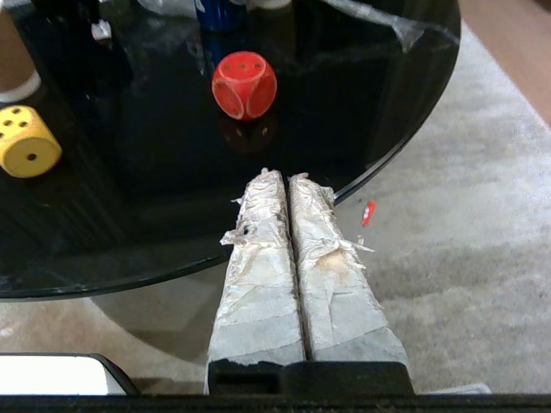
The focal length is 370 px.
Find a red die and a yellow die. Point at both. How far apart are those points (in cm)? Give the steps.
Red die: at (245, 86), depth ~ 35.2 cm
Yellow die: at (19, 140), depth ~ 32.8 cm
Difference across the image ~ 20.8 cm
Depth difference = 35.2 - 32.8 = 2.4 cm
Straight-line distance = sqrt(difference across the image**2 + depth difference**2) = sqrt(20.8**2 + 2.4**2) = 20.9 cm
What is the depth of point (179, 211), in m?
0.331
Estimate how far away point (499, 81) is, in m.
1.004
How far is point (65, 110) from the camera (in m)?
0.415
